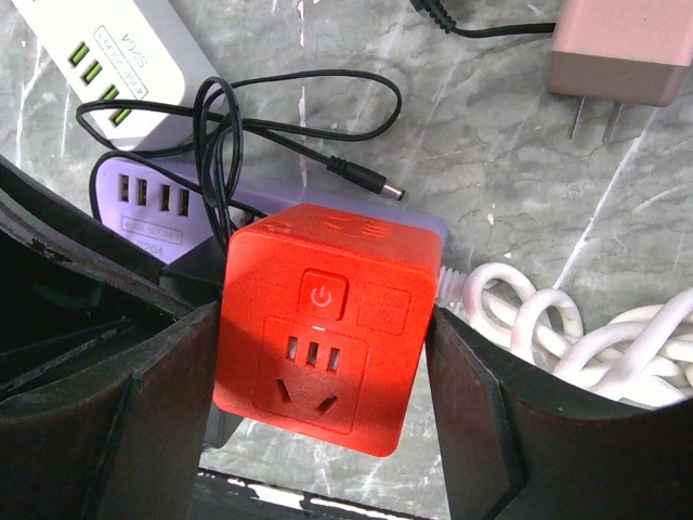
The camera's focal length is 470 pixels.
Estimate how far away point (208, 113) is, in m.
0.189
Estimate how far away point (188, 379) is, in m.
0.114
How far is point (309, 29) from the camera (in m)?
0.201
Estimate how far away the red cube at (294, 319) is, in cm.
13.2
